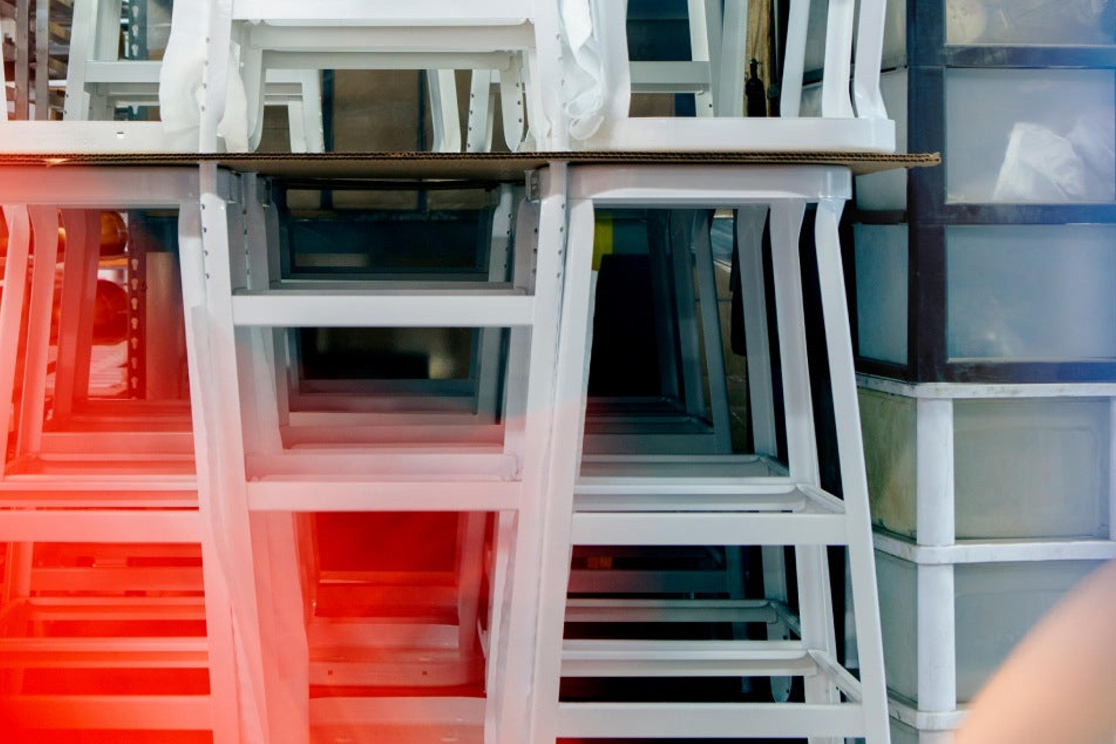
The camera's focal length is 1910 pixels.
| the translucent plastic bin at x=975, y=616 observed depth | 90 in |
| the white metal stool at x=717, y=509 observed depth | 84 in |
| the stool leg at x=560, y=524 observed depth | 79 in |
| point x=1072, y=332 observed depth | 89 in |
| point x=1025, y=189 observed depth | 89 in |
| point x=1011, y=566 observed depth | 90 in |
